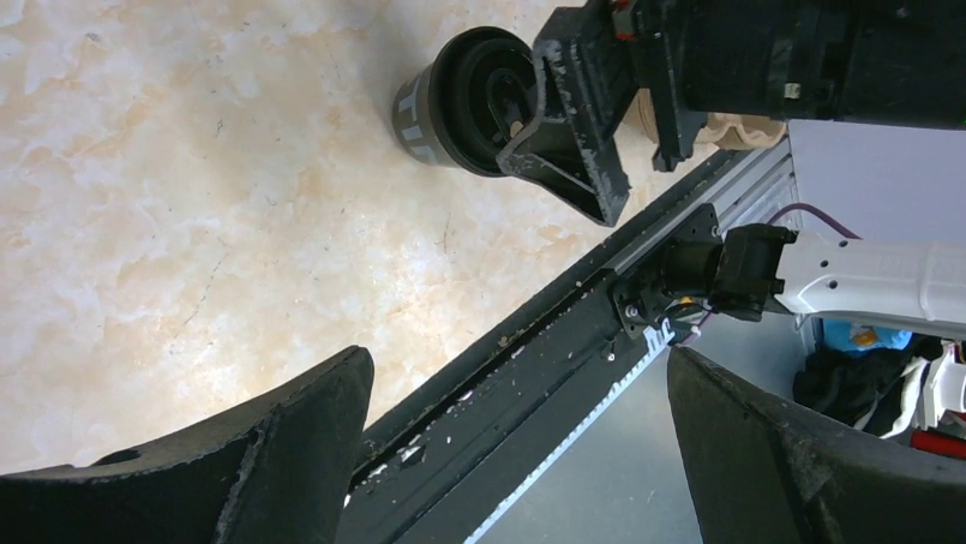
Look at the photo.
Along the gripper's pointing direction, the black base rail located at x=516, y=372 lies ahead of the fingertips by 16.9 cm.
